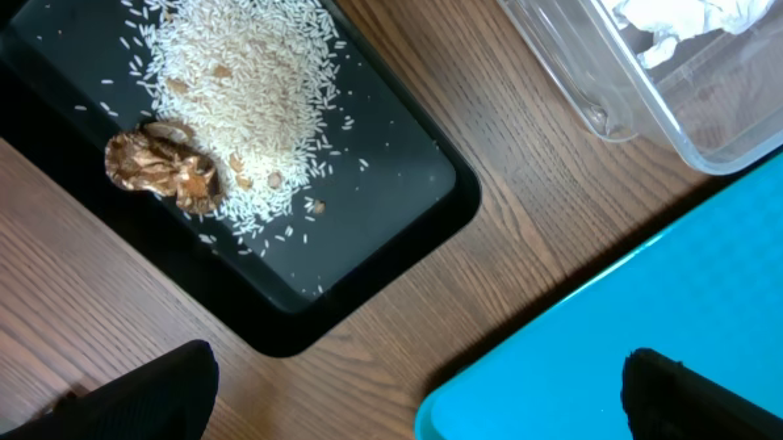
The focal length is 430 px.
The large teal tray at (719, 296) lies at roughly 33.3 centimeters from the camera.
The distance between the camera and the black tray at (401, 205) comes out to 29.6 centimeters.
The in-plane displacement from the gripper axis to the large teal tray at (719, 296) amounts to 23.4 centimeters right and 13.3 centimeters down.
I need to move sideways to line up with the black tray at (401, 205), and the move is 1.5 centimeters left.
